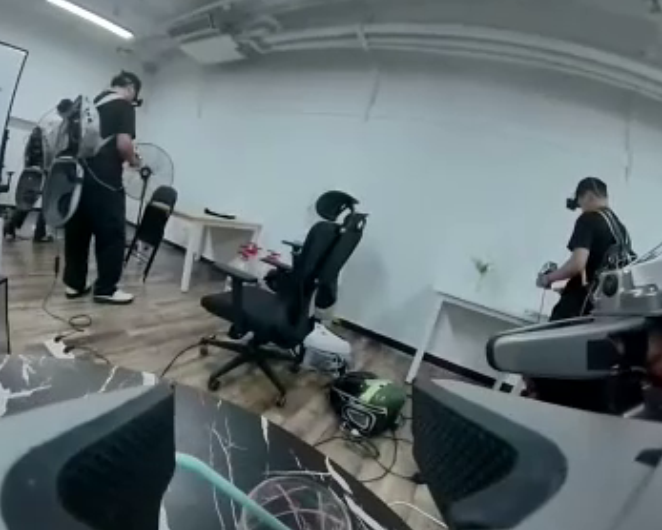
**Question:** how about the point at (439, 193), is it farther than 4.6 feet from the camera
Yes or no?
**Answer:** Yes

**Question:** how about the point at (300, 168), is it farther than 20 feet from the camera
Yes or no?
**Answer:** No

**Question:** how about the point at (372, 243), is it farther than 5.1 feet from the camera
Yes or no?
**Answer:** Yes

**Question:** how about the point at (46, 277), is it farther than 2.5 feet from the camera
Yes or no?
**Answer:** Yes

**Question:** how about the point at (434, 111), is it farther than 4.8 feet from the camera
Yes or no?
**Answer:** Yes

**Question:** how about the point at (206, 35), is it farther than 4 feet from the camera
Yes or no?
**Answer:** Yes

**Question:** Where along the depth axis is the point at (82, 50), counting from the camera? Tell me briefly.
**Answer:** Close to 9.4 feet.

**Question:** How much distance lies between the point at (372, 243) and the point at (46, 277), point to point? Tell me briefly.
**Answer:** About 10.0 feet apart.

